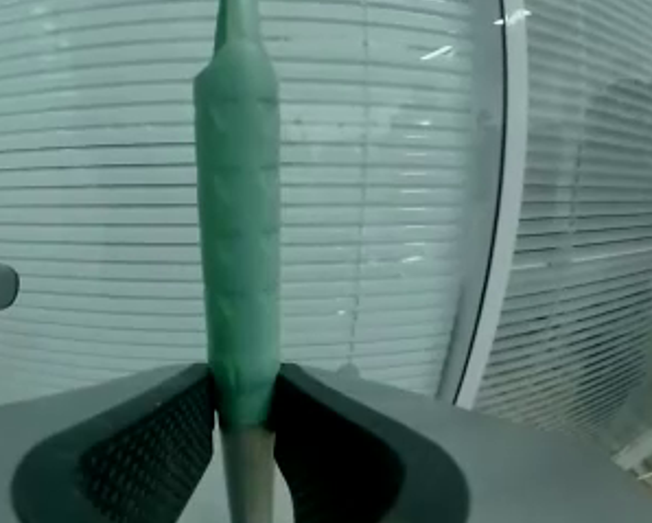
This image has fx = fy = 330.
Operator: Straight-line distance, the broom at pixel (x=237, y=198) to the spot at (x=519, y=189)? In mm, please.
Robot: 427 millimeters
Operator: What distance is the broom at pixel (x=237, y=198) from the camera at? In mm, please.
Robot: 81 millimeters
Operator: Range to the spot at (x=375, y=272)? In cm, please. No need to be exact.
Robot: 44 centimeters
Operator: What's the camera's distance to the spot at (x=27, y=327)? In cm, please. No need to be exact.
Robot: 34 centimeters
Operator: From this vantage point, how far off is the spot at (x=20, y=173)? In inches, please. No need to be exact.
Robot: 11 inches
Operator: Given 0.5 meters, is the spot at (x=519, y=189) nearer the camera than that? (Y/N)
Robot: Y
